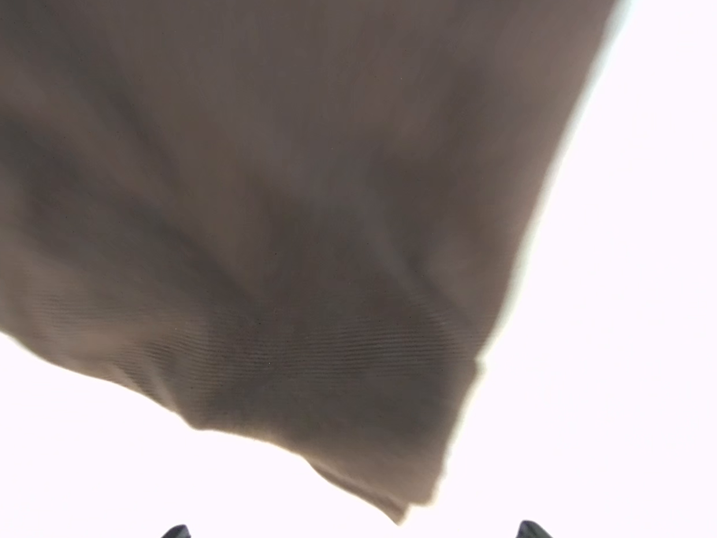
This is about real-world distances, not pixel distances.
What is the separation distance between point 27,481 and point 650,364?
26.3 cm

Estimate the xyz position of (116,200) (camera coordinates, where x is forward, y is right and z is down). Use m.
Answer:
(0.114, -0.070, -0.018)

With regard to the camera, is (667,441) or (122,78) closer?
(122,78)

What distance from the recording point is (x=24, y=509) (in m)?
0.135

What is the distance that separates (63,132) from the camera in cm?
11.3

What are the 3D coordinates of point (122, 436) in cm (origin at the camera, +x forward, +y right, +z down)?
(14.2, -9.1, 6.0)

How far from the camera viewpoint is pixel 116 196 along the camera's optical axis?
0.374 feet

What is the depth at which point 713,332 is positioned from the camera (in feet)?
0.595

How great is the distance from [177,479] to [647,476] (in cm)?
20.9

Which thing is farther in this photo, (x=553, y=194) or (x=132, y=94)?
(x=553, y=194)

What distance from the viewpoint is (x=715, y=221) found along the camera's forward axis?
0.600 feet

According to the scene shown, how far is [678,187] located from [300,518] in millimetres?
213

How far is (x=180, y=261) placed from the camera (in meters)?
0.114

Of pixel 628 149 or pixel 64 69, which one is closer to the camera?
pixel 64 69

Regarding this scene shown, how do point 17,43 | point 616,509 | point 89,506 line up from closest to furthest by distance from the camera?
point 17,43, point 89,506, point 616,509

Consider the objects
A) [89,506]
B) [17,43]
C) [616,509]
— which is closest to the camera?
[17,43]

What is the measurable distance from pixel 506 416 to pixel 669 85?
0.153 m

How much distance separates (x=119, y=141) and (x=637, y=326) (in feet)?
0.696

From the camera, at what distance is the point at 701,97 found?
18.4 centimetres

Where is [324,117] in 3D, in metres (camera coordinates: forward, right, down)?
(0.124, -0.011, -0.042)

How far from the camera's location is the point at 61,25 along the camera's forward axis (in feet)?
0.375

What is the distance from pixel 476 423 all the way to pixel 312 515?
78 millimetres

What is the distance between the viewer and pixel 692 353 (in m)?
0.179
